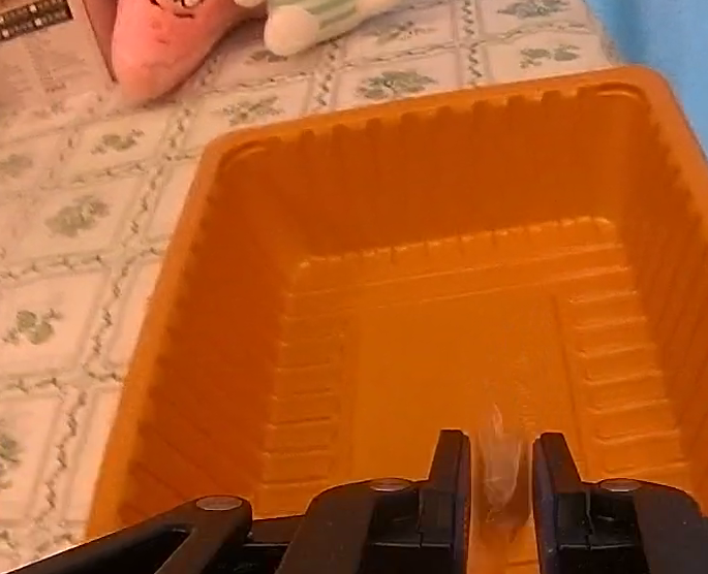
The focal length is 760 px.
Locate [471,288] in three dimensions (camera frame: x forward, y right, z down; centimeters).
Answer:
(34.1, 5.2, 0.1)

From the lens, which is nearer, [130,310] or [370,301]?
[370,301]

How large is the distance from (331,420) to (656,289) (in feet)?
0.46

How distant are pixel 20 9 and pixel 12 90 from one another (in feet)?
0.25

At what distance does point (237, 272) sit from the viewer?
333 millimetres

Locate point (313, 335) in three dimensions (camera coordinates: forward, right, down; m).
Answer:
(0.345, -0.018, 0.021)

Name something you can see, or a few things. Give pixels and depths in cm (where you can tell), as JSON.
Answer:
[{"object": "clear-wrapped snack", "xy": [500, 467]}, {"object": "orange tray", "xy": [173, 296], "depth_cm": 28.7}]

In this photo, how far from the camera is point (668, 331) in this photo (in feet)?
0.90

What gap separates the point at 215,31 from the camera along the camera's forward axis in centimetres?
57.9

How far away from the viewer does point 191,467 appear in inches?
10.26

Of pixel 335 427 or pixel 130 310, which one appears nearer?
pixel 335 427

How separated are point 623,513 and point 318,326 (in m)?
0.26

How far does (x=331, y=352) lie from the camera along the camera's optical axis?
1.094 feet

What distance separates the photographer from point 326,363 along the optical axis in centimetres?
33.1

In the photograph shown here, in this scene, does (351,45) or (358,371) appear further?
(351,45)

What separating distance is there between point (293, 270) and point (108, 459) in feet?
0.52

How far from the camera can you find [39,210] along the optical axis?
486 mm

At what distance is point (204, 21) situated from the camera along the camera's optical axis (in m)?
0.57
